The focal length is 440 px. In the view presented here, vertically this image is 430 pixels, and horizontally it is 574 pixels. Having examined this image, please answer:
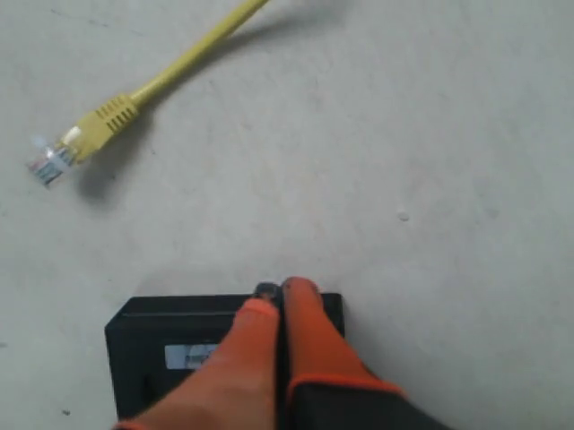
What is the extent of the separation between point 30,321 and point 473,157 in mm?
183

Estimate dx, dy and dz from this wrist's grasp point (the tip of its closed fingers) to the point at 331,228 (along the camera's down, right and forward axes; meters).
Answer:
(-0.019, 0.017, 0.042)

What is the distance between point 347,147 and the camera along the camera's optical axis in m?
0.155

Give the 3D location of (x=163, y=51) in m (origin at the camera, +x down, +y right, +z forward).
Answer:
(-0.050, -0.043, 0.154)

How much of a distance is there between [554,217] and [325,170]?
8.1 centimetres

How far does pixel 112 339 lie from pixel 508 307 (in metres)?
0.141

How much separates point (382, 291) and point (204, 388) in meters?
0.109

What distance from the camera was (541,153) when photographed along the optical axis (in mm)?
151

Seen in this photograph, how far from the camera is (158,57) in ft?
0.508

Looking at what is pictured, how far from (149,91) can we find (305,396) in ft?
0.398

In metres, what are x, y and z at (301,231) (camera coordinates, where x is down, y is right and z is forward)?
(0.014, 0.006, 0.164)

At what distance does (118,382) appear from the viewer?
0.155 m

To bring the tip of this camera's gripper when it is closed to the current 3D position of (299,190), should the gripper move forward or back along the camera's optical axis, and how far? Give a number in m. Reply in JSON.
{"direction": "forward", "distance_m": 0.040}

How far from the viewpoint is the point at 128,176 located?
6.49 inches

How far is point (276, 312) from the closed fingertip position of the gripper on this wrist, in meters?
0.024

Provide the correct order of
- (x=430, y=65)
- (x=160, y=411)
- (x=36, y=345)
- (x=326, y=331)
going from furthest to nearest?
(x=36, y=345) > (x=430, y=65) > (x=326, y=331) > (x=160, y=411)

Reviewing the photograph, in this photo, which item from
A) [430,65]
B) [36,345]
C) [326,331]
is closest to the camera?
[326,331]

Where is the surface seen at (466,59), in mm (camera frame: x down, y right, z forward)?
(-44, 59, 146)

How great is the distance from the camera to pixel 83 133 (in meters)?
0.148

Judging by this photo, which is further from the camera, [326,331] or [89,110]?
[89,110]

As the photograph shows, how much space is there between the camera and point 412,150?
15.4 cm

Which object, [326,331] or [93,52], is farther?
[93,52]

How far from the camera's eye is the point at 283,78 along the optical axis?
15.2cm

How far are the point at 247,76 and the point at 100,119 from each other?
0.051 m

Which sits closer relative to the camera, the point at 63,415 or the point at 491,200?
the point at 491,200

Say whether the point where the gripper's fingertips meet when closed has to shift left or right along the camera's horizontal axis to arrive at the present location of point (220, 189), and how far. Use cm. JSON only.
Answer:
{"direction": "left", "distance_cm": 2.4}

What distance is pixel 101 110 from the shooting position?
15.0cm
